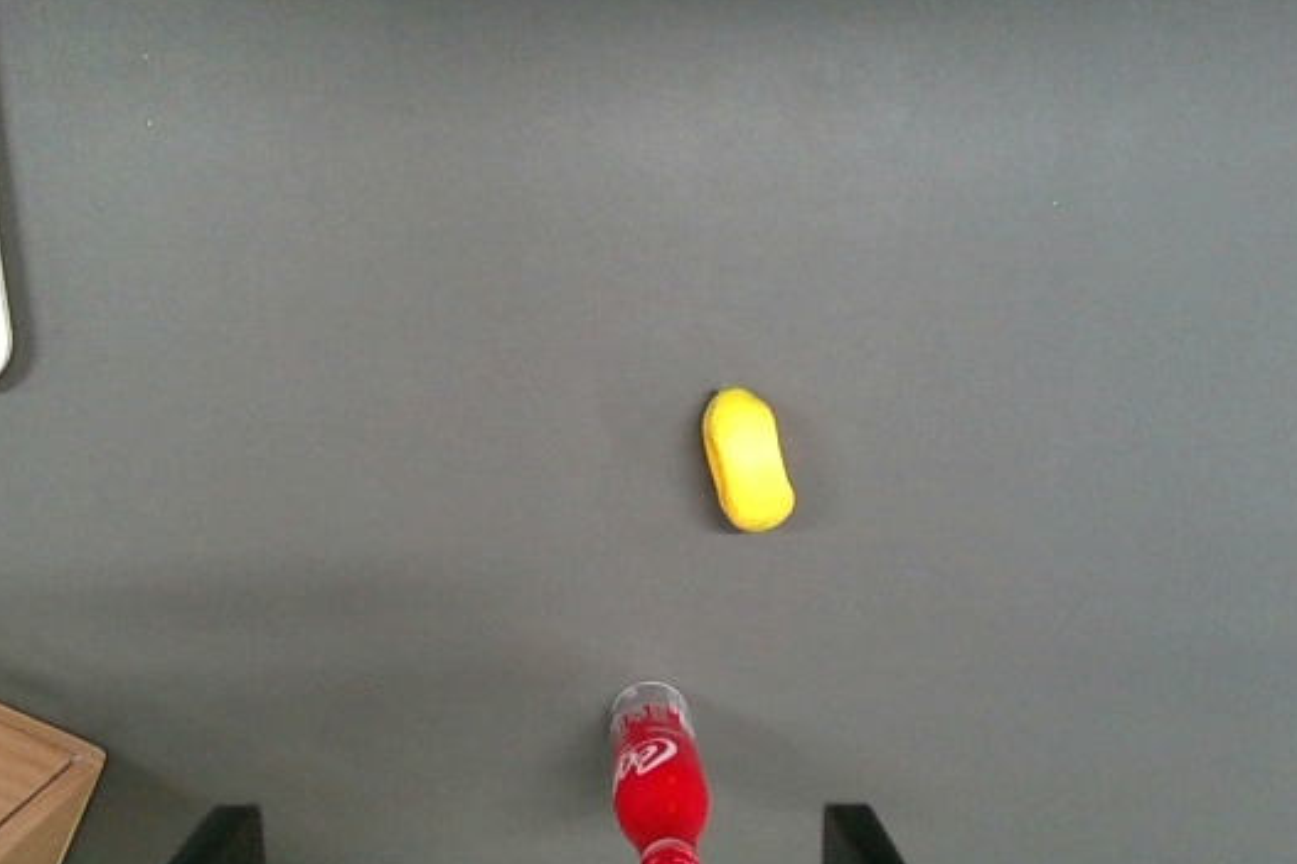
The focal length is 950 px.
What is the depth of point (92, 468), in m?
0.583
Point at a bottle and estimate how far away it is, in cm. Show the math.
Pixel: (660, 786)
Endpoints: (613, 799), (707, 795)
Span in pixels = sqrt((707 - 613)**2 + (799 - 795)**2) = 94 px
Actual span ~ 5.0 cm
Distance = focal length * actual span / span in pixels = 950 * 5.0 / 94 = 50.5 cm
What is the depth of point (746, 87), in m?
0.545
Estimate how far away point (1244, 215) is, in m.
0.568
